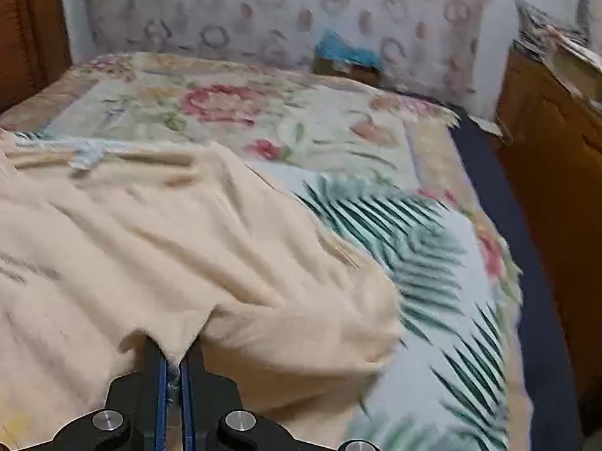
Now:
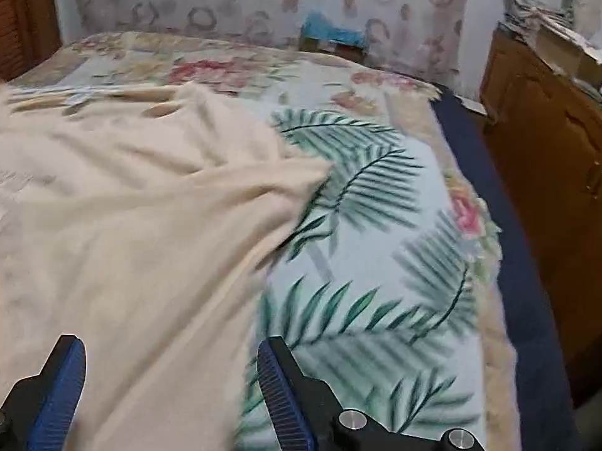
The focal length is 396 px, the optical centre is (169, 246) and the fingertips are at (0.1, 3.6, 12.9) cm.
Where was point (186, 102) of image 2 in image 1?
[207, 168]
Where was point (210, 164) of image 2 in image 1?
[242, 265]
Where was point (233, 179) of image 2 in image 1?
[277, 304]
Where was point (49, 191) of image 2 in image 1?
[57, 288]
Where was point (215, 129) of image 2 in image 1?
[244, 211]
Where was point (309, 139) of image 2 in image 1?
[345, 218]
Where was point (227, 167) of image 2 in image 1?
[266, 279]
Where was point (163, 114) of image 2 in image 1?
[183, 185]
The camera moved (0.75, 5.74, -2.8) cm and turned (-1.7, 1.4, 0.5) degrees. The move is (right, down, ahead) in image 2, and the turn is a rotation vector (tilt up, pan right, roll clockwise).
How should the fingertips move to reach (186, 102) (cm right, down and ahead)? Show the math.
Same point in image 1: (207, 168)
Lens distortion: too large to triangulate
Estimated depth ≈ 31.9 cm
Right of the camera ≈ 1.4 cm
Down from the camera ≈ -12.2 cm
Offset = (right, down, depth) - fingertips = (1.4, -12.2, 31.9) - (0.1, 3.6, 12.9) = (1.3, -15.8, 19.0) cm
Between the fingers? no
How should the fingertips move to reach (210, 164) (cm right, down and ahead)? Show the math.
Same point in image 1: (242, 265)
Lens distortion: small
Corrected for the turn = (242, 265) rotated by (1.7, -1.4, -0.5) degrees = (232, 253)
Shift in y = 253 - 164 = 89 px
Pixels from centre = 253 - 246 = 7 px
Depth = (focal length × move down - pixels from centre × move ahead) / shift = (396 × 5.74 - 7 × (-2.8)) / 89 = (2273.04 - (-19.6)) / 89 = 2292.64 / 89 = 25.8 cm
Right of the camera = (x - centre x) × depth / focal length = (210 - 169) × 25.8 / 396 = 2.7 cm
Down from the camera = (y - centre y) × depth / focal length = (164 - 246) × 25.8 / 396 = -5.3 cm
Offset = (right, down, depth) - fingertips = (2.7, -5.3, 25.8) - (0.1, 3.6, 12.9) = (2.6, -8.9, 12.9) cm
Between the fingers? no
